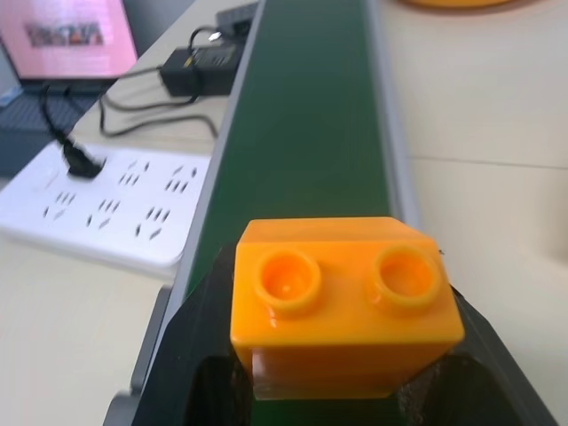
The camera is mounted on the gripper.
From this vantage point, how far off is the block at x=343, y=307?
1) 0.183 metres
2) 0.059 metres
3) 0.103 metres
2

Estimate how far from the lens the white power strip at x=106, y=204 is.
1) 0.075 metres
2) 0.270 metres
3) 0.142 metres
2

Tell me how far into the scene pixel x=222, y=49 sits, measured from the camera.
1) 0.086 metres
2) 0.821 metres
3) 0.182 metres
4) 0.386 metres
4

distance the block at x=343, y=307 and the white power strip at x=106, y=204
1) 0.470 metres
2) 0.258 metres
2

which of pixel x=276, y=260 and pixel x=386, y=185 does the camera see from farther away
1) pixel x=276, y=260
2) pixel x=386, y=185
2

